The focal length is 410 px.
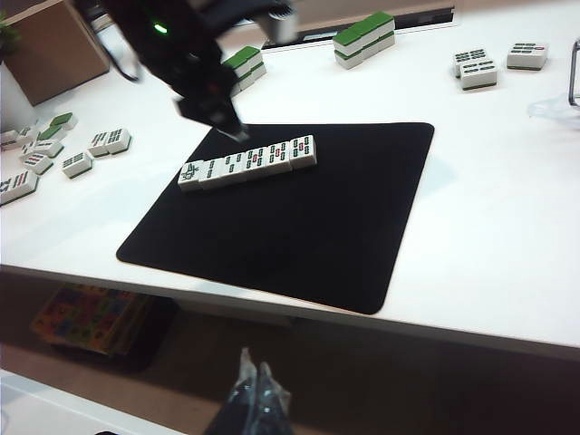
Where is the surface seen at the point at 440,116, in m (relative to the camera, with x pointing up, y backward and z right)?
(0.132, -0.548, 0.193)

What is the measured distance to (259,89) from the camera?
74.7 cm

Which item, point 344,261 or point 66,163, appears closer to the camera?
point 344,261

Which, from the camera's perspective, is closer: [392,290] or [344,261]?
[392,290]

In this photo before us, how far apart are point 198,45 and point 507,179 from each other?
1.121 feet

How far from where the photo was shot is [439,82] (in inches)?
23.60

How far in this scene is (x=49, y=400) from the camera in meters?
0.432

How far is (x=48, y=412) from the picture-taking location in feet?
1.381

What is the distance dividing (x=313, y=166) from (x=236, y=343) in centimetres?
92.7

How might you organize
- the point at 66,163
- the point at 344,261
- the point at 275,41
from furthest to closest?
the point at 66,163
the point at 344,261
the point at 275,41

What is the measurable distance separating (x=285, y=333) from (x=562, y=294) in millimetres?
1024

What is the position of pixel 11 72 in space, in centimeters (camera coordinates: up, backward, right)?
(33.5, -95.7, -66.0)

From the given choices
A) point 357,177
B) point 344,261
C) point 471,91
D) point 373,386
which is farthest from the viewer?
point 373,386

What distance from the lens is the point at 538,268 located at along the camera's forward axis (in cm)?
37.2

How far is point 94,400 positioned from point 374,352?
0.910 meters

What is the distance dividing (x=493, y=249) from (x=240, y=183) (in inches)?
13.06

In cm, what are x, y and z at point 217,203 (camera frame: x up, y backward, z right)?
(1.7, -56.4, -10.6)

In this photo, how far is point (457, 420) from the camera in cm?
100.5

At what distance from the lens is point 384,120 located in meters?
0.578

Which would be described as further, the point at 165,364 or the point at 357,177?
the point at 165,364

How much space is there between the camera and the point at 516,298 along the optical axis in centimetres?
36.0

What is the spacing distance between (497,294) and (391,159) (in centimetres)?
21.5

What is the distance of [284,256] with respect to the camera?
1.532ft
